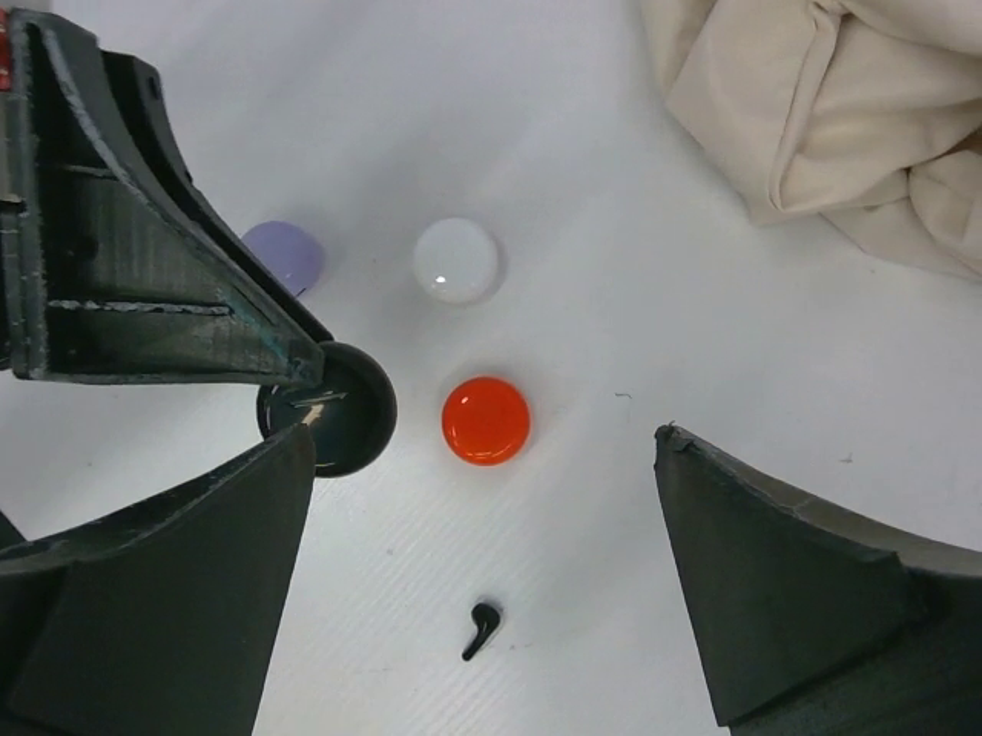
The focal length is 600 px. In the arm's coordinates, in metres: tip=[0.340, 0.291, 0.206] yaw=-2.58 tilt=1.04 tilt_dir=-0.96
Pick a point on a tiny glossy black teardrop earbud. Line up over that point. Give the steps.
Tiny glossy black teardrop earbud: pixel (485, 617)
Going straight down, the gripper lands at: (514, 450)
Gap right in the image: about -0.016 m
Gap up in the image: about -0.089 m
Image right, in the arm's axes = (cos(yaw), sin(yaw)) = (cos(-2.58), sin(-2.58)) = (-0.846, -0.533)
Image up, in the arm's axes = (-sin(yaw), cos(yaw)) = (0.533, -0.846)
Move = gap right * image right + gap up * image up = -0.016 * (-0.846, -0.533) + (-0.089) * (0.533, -0.846) = (-0.034, 0.084) m
New position = tip + move = (0.340, 0.291) + (-0.034, 0.084) = (0.306, 0.375) m
Distance to move = sqrt((-0.034)^2 + 0.084^2) = 0.091 m
Lined up before the move (within 0.02 m)? 0.091 >= 0.02, so no
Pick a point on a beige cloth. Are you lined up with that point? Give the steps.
Beige cloth: pixel (837, 108)
Going straight down, the gripper lands at: (514, 450)
Gap right in the image: about 0.153 m
Gap up in the image: about 0.157 m
Image right, in the arm's axes = (cos(yaw), sin(yaw)) = (cos(-2.58), sin(-2.58)) = (-0.846, -0.533)
Image up, in the arm's axes = (-sin(yaw), cos(yaw)) = (0.533, -0.846)
Move = gap right * image right + gap up * image up = 0.153 * (-0.846, -0.533) + 0.157 * (0.533, -0.846) = (-0.046, -0.214) m
New position = tip + move = (0.340, 0.291) + (-0.046, -0.214) = (0.294, 0.077) m
Distance to move = sqrt((-0.046)^2 + (-0.214)^2) = 0.219 m
Lined up (within 0.02 m)? 0.219 >= 0.02, so no
